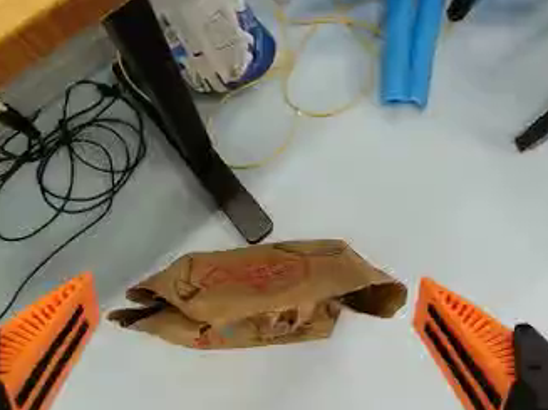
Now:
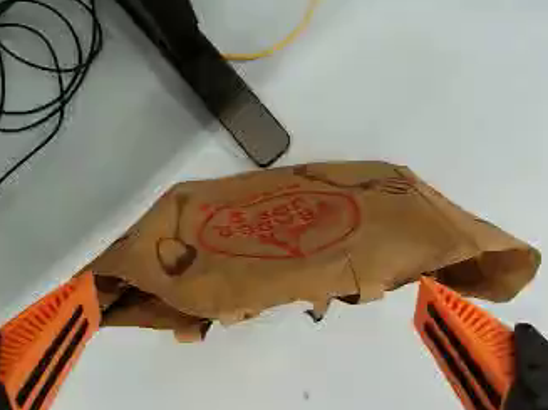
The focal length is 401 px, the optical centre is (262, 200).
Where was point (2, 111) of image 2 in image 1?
[68, 198]
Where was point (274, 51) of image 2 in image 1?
[263, 164]
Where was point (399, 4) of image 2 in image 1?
[352, 134]
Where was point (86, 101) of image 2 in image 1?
[129, 193]
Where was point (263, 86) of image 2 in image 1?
[255, 187]
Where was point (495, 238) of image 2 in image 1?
[379, 277]
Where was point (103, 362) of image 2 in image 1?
[119, 393]
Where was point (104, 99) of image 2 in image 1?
[142, 192]
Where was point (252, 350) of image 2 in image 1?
[237, 387]
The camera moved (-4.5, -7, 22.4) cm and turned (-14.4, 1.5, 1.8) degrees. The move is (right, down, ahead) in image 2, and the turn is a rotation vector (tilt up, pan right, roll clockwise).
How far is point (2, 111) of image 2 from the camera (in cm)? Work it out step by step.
In image 1: (68, 198)
Lens distortion: small
With the camera's turn undone = (68, 198) rotated by (14.4, -1.5, -1.8) degrees = (47, 101)
Disparity in x = 47 - 2 = 45 px
Pixels from centre = 47 - 262 = -215 px
Depth = (focal length * move right - pixels from centre * move ahead) / disparity = (401 * (-4.5) - (-215) * 22.4) / 45 = (-1804.5 - (-4816)) / 45 = 3011.5 / 45 = 66.9 cm
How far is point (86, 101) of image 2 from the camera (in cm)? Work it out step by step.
In image 1: (129, 193)
Lens distortion: small
With the camera's turn undone = (129, 193) rotated by (14.4, -1.5, -1.8) degrees = (110, 94)
Disparity in x = 110 - 86 = 24 px
Pixels from centre = 110 - 262 = -152 px
Depth = (focal length * move right - pixels from centre * move ahead) / disparity = (401 * (-4.5) - (-152) * 22.4) / 24 = (-1804.5 - (-3404.8)) / 24 = 1600.3 / 24 = 66.7 cm
